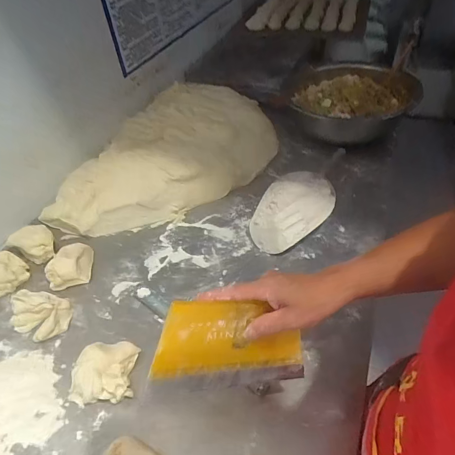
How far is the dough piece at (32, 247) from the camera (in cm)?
72.4
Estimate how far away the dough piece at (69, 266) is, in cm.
69.0
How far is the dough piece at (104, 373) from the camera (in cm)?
52.7
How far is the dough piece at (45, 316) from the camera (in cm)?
60.4
